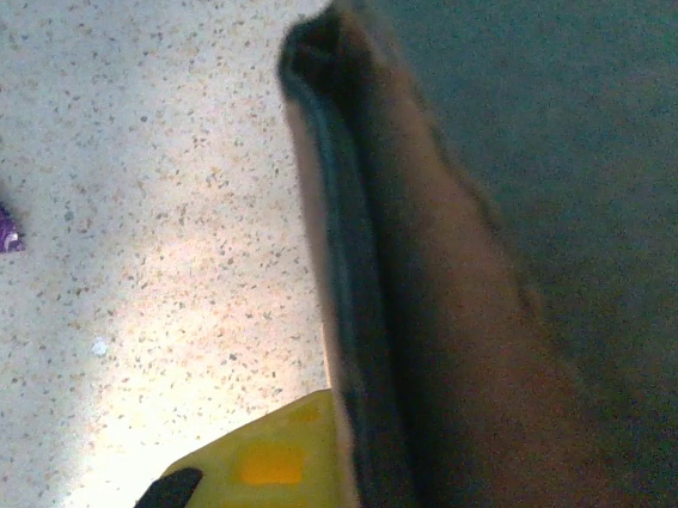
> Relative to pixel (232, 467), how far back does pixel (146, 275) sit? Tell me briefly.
Around 19.1cm, I think.
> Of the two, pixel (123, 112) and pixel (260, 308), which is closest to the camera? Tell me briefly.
I'd say pixel (123, 112).
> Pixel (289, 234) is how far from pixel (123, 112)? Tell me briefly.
Around 11.2cm, point to point.
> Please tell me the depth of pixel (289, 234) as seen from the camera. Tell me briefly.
Roughly 28.7cm.
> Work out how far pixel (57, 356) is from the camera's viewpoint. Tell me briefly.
Looks like 24.2cm.
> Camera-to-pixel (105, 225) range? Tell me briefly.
Close to 24.4cm.
